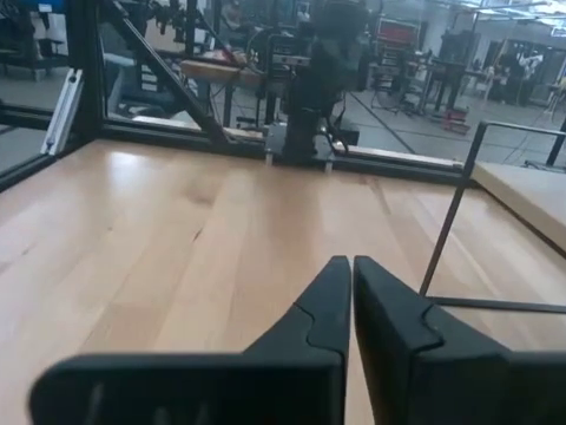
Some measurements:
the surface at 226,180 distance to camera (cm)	58.4
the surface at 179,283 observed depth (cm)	35.1
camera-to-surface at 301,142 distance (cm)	67.0
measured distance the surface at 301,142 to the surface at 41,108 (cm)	47.4
